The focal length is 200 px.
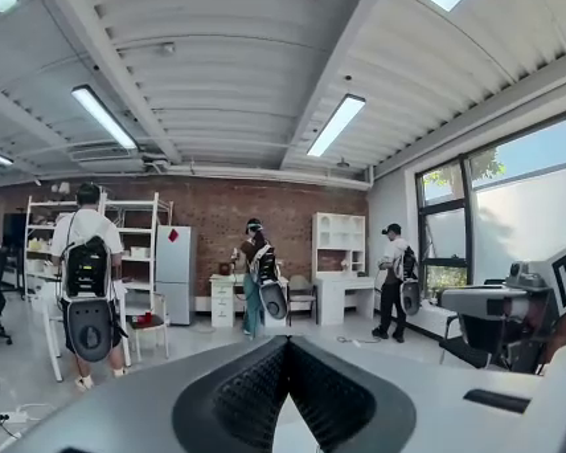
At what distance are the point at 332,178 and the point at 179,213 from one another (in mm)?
2782

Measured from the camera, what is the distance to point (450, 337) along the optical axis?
179.1cm

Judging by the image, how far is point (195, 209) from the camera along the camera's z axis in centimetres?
337.4

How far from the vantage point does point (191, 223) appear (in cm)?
333.9

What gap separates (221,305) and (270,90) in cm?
285.2

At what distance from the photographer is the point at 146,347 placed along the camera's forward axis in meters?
1.829

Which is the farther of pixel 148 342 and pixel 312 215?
pixel 312 215

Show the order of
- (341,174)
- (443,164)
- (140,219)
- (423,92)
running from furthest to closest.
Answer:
1. (341,174)
2. (140,219)
3. (443,164)
4. (423,92)

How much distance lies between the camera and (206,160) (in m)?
3.636

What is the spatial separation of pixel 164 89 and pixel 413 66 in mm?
2461

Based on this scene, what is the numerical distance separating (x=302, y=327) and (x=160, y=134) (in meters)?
3.490

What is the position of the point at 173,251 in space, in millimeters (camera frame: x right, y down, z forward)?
(-1577, 340, 2682)

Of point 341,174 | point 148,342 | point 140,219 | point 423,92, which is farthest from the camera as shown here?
point 341,174

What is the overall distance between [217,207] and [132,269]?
1.842 metres

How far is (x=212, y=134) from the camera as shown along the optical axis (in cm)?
273.7

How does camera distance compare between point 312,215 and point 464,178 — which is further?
point 312,215

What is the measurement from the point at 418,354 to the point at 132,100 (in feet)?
13.890

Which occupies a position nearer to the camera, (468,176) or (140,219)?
(468,176)

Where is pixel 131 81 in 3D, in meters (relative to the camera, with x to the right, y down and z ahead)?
(-1.530, -1.475, 1.505)

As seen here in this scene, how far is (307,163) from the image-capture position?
3744 mm

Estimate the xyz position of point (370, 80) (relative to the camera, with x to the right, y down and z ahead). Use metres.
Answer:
(0.843, -1.451, 1.624)

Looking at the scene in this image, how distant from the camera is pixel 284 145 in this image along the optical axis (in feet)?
8.510

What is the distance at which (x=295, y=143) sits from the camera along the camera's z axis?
8.644ft
